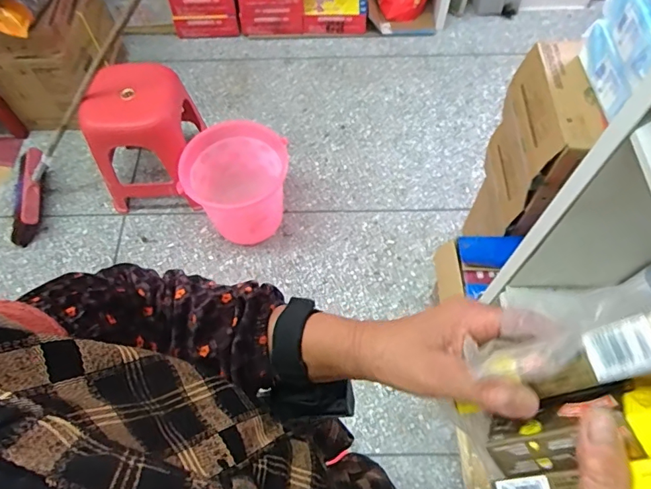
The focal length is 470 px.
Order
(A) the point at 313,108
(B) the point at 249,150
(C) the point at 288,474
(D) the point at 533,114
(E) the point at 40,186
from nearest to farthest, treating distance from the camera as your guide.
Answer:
(C) the point at 288,474 < (D) the point at 533,114 < (B) the point at 249,150 < (E) the point at 40,186 < (A) the point at 313,108

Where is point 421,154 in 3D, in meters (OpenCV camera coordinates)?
(0.367, -0.341, 1.787)

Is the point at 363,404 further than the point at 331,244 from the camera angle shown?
No

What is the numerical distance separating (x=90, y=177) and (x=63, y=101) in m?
0.282

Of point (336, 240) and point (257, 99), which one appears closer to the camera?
point (336, 240)

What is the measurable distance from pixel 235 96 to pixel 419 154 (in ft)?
2.615

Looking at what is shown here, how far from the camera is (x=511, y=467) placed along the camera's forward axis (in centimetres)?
28.2

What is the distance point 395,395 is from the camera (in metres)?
1.348

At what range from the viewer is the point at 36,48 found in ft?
4.990

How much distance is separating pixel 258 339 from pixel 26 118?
6.117 feet

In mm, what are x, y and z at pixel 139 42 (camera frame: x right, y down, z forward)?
(-790, -858, 1997)

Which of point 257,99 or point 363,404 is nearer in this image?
point 363,404

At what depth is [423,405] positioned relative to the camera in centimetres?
133.7

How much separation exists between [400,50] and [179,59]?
96.2 cm

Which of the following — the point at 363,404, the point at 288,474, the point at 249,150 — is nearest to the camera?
the point at 288,474

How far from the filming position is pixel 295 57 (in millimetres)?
2061

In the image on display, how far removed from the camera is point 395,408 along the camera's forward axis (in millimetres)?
1336

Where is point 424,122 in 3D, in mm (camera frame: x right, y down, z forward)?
(392, -484, 1859)

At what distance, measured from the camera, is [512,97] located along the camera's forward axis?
1.085 m

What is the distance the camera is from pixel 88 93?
1.369 meters

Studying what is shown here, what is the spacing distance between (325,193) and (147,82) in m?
0.682

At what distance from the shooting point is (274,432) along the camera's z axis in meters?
0.338

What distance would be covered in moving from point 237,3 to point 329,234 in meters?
1.072
